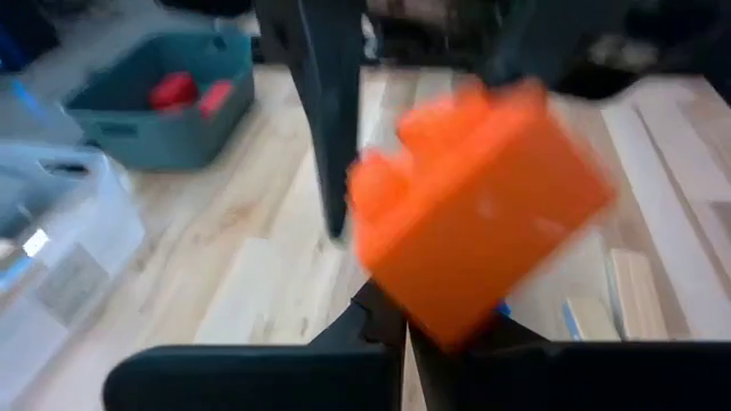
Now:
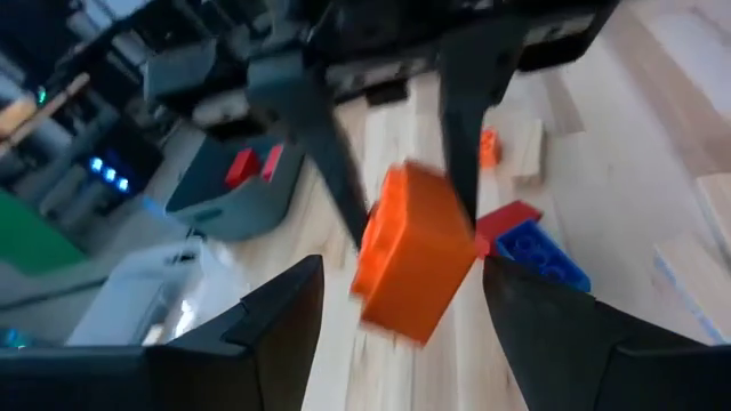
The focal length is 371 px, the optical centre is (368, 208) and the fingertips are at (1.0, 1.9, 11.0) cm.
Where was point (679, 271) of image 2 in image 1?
[581, 324]
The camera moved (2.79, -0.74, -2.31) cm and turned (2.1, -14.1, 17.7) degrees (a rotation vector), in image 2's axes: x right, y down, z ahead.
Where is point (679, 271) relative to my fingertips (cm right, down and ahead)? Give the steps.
Same point in image 1: (581, 324)
Lens distortion: small
Without the rotation = (581, 324) rotated by (-2.1, 14.1, -17.7) degrees = (764, 263)
Parallax in x = 764 - 679 = 85 px
Pixels from centre = 764 - 368 = 396 px
Depth = (focal length * move right - pixels from centre * move ahead) / parallax = (371 * 2.79 - 396 * (-2.31)) / 85 = (1035.09 - (-914.76)) / 85 = 1949.85 / 85 = 22.9 cm
Right of the camera ~ 19.4 cm
Down from the camera ~ 4.0 cm
Offset = (right, down, depth) - fingertips = (19.4, 4.0, 22.9) - (1.0, 1.9, 11.0) = (18.4, 2.1, 11.9) cm
Is that point where the fingertips would close? no
